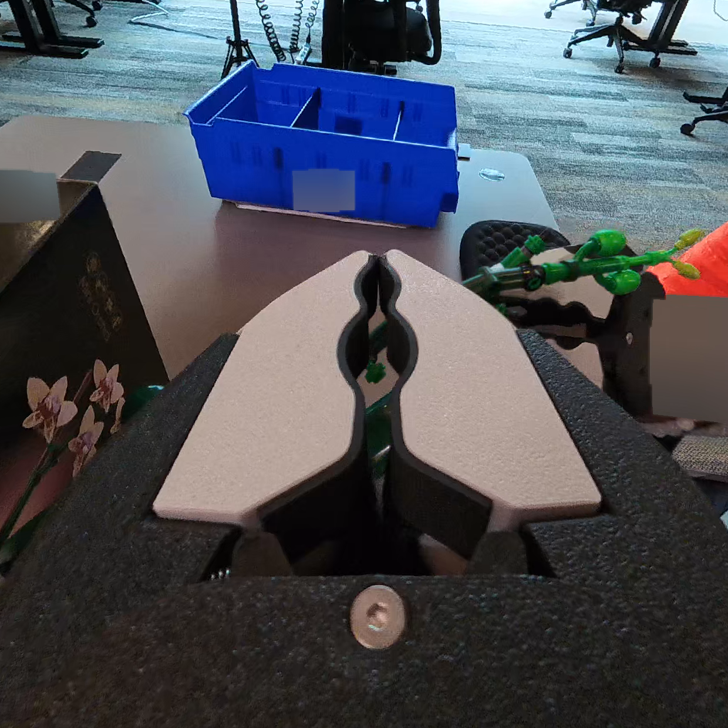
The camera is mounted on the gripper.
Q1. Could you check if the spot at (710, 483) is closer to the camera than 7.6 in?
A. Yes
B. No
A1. B

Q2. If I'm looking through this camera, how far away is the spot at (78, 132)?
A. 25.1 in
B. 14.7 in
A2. A

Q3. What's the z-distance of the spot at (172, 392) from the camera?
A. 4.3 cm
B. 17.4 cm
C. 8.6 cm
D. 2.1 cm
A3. C

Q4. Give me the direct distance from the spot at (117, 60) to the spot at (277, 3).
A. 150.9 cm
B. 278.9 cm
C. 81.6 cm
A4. A

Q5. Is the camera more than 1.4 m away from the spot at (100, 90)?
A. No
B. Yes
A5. B

